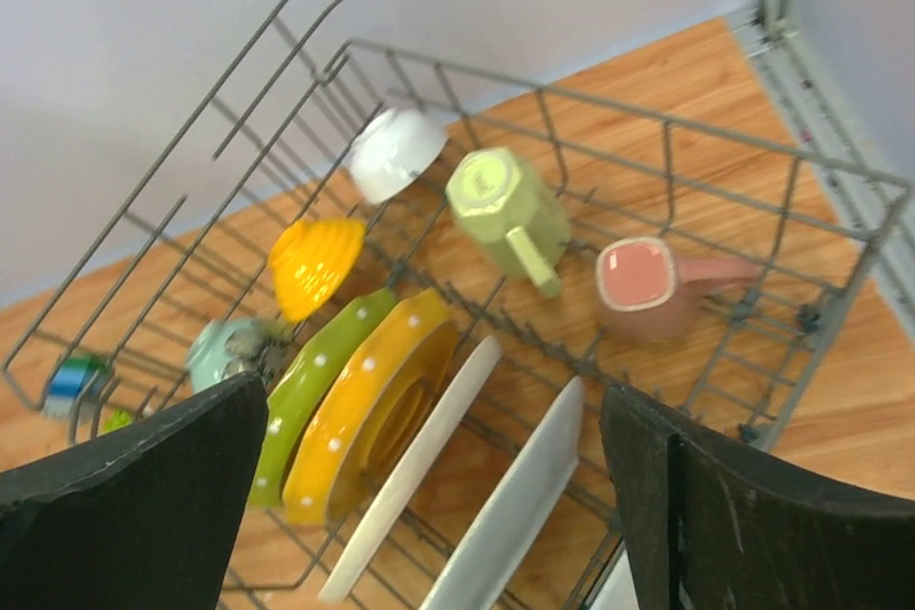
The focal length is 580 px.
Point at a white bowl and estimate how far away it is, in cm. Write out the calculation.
Location: (398, 146)
Opposite edges: (357, 187), (427, 117)
Size in pixels = √((427 - 357)² + (187 - 117)²) = 99 px
Real size ≈ 9.9 cm
Depth = focal length × real size / size in pixels = 580 × 9.9 / 99 = 58.0 cm
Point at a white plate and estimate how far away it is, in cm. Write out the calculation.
Location: (473, 374)
Opposite edges: (325, 601), (495, 341)
Size in pixels = √((495 - 325)² + (601 - 341)²) = 311 px
Real size ≈ 18.4 cm
Depth = focal length × real size / size in pixels = 580 × 18.4 / 311 = 34.3 cm
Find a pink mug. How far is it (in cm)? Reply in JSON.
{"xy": [653, 283], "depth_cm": 37.2}
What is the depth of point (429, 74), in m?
0.653
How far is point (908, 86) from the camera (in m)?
0.460
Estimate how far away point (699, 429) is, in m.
0.105
